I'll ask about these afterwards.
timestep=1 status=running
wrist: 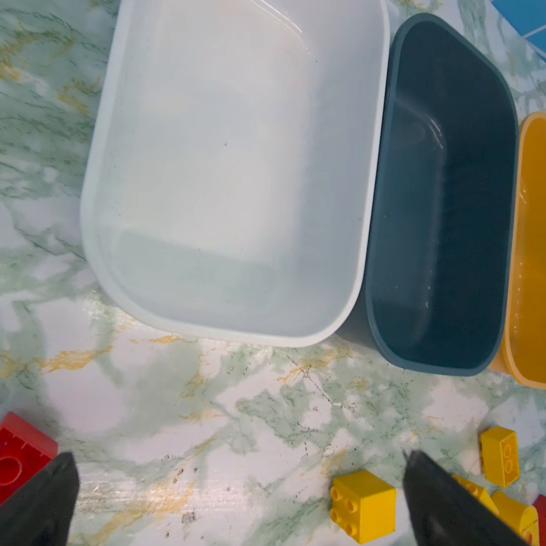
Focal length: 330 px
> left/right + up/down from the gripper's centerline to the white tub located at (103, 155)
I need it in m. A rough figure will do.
Go 0.06 metres left and 0.07 metres up.
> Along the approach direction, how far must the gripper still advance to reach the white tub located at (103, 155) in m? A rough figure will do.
0.09 metres forward.
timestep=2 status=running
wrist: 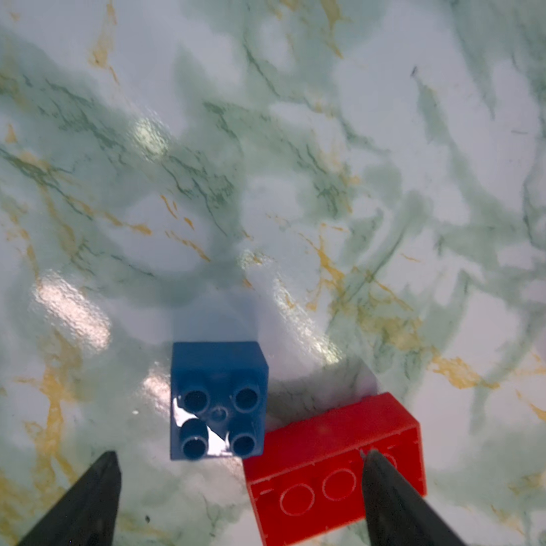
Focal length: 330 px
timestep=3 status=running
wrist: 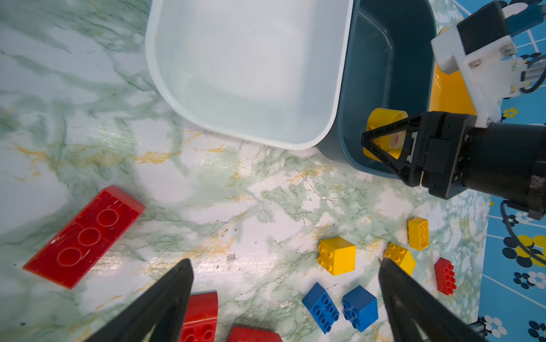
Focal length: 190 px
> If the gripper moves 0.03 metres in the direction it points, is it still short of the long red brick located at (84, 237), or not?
Yes.
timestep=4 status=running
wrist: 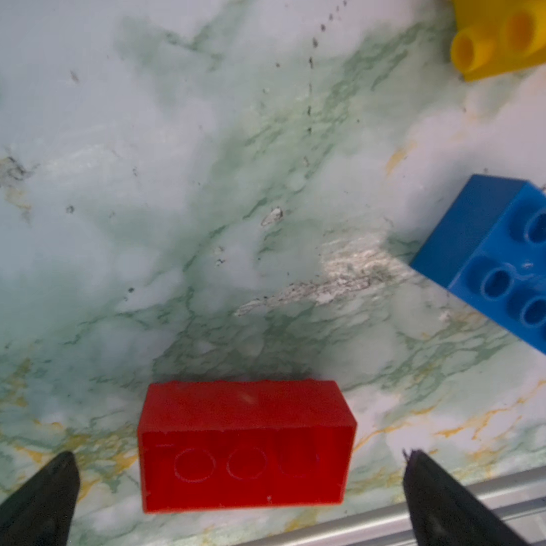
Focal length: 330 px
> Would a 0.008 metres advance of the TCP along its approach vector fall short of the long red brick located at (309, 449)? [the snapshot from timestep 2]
Yes.
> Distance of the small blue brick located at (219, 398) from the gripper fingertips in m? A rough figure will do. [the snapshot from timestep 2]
The small blue brick located at (219, 398) is 0.02 metres away.
